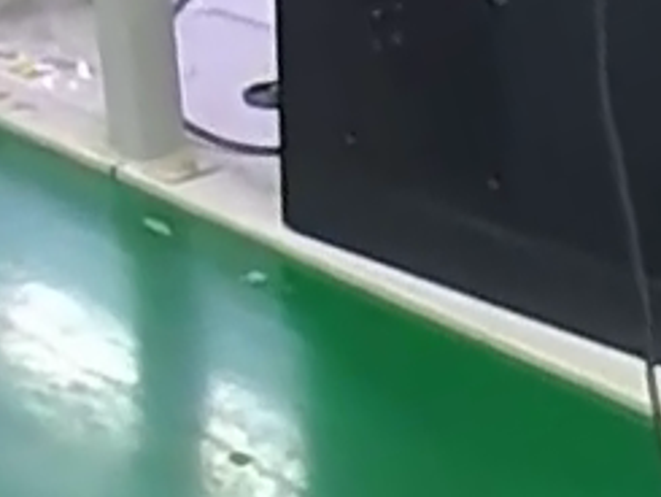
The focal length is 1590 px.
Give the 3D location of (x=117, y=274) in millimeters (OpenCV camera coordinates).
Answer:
(-140, 17, 1079)

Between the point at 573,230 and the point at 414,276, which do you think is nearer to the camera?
the point at 573,230

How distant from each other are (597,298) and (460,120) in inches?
5.41

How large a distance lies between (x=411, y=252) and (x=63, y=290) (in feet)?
0.910

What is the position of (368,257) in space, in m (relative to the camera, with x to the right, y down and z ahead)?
(0.023, 0.006, 0.968)

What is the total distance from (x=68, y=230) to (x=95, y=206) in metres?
0.025

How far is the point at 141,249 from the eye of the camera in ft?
3.523

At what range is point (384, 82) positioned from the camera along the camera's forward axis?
0.964 m

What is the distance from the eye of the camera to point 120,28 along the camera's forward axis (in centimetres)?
148.0

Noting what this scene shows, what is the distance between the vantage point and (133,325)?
1.035 metres

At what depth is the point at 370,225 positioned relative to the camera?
96.9cm

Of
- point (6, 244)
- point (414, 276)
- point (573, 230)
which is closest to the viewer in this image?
point (573, 230)

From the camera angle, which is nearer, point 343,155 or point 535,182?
point 535,182

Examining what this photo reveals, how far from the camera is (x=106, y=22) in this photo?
1480mm

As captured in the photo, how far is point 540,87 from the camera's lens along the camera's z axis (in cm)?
85.0

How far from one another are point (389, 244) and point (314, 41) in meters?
0.146

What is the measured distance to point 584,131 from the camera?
828 millimetres

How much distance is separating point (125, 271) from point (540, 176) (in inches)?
13.14

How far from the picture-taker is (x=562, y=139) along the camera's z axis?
33.11 inches

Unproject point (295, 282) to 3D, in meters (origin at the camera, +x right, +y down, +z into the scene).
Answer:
(-0.021, 0.021, 0.978)

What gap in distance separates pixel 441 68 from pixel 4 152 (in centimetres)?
43.5

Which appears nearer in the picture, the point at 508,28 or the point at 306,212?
the point at 508,28

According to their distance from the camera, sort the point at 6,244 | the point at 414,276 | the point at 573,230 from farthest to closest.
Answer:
the point at 6,244 > the point at 414,276 > the point at 573,230
